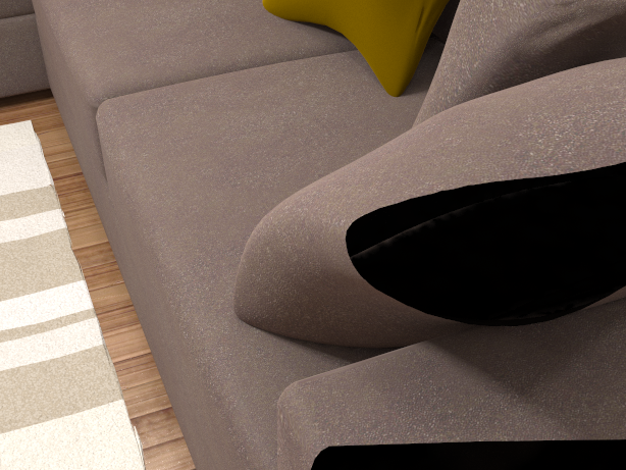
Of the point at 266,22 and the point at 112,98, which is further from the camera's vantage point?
the point at 266,22

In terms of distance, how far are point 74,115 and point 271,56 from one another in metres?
0.52

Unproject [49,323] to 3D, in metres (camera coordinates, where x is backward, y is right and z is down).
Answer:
(-2.08, -0.61, 0.21)

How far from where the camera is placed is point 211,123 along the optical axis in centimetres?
170

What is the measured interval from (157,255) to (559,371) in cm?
72

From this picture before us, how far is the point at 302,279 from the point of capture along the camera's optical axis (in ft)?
3.47

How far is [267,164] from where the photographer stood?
5.16ft

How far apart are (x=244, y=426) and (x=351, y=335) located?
181 millimetres

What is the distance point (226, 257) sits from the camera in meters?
1.40

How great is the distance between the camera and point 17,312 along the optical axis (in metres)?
2.11

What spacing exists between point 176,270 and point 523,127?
2.10 feet

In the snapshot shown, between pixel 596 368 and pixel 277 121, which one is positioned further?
pixel 277 121

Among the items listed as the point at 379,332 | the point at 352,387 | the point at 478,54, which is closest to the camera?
the point at 352,387

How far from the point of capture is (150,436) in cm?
182

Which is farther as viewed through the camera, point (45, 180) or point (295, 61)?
point (45, 180)

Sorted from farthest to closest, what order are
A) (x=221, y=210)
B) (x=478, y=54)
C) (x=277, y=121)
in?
(x=277, y=121), (x=221, y=210), (x=478, y=54)

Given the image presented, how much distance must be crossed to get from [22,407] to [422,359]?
1201mm

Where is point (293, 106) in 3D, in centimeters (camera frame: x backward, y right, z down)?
(-173, -4, -25)

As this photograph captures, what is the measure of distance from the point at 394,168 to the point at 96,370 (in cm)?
121

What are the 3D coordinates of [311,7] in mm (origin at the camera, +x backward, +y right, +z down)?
(-1948, -3, -487)

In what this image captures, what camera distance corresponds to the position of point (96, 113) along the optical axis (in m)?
1.86

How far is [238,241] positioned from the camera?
1.42 meters

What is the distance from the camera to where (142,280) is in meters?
1.66
